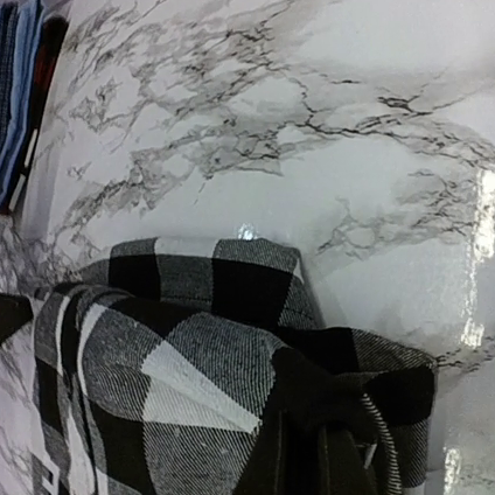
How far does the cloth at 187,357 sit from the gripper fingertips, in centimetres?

4.0 centimetres

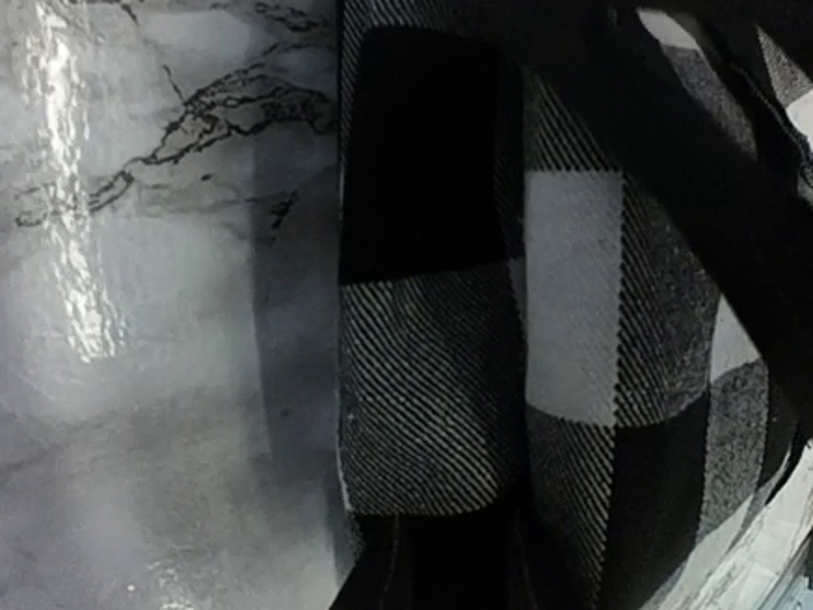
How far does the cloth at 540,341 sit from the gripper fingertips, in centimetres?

3.9 centimetres

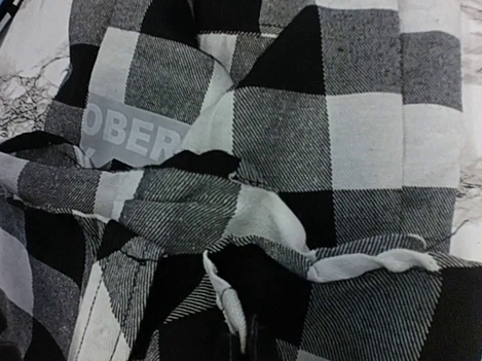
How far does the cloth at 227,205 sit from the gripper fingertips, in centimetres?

4.5 centimetres

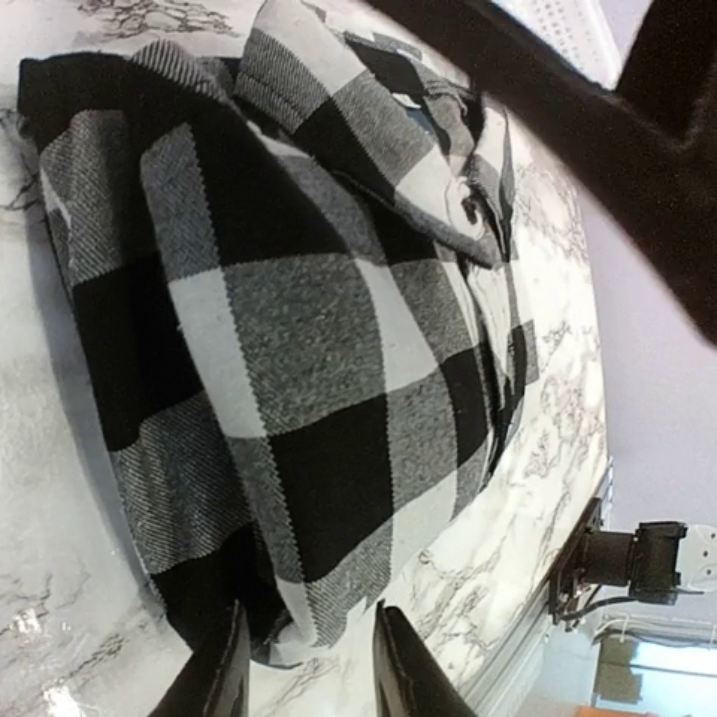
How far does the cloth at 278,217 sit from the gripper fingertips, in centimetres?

8.5 centimetres

